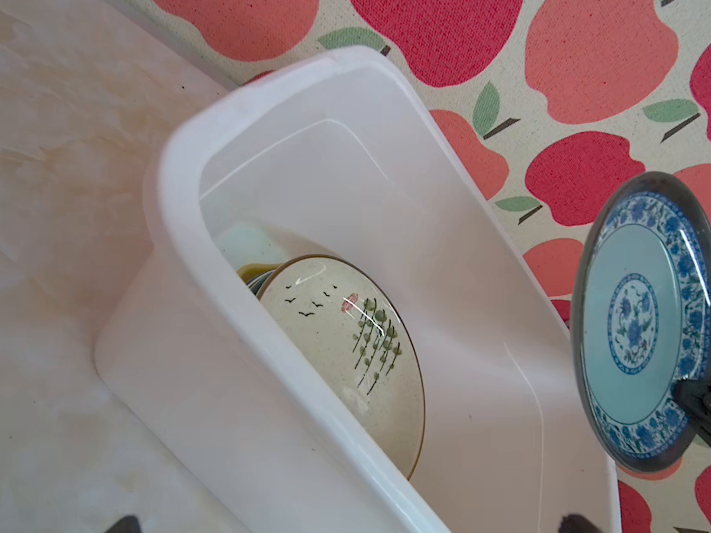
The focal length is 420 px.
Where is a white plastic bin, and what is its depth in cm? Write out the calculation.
Pixel: (317, 162)
Edge pixels: (222, 501), (542, 294)
Size in pixels = √((542 - 222)² + (501 - 294)²) = 381 px
Actual size ≈ 27.7 cm
Distance = focal length · actual size / size in pixels = 420 · 27.7 / 381 = 30.5 cm
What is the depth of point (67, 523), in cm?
22.7
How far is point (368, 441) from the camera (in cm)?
15.7
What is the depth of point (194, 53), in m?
0.438
